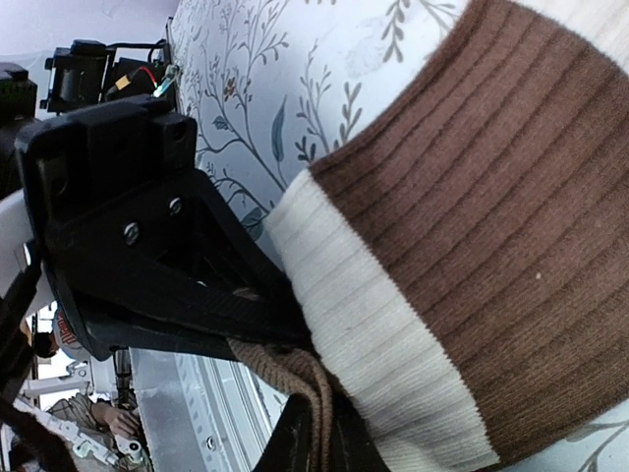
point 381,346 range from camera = 7.4 cm
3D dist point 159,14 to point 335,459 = 65.1 cm
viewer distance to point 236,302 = 9.3 cm
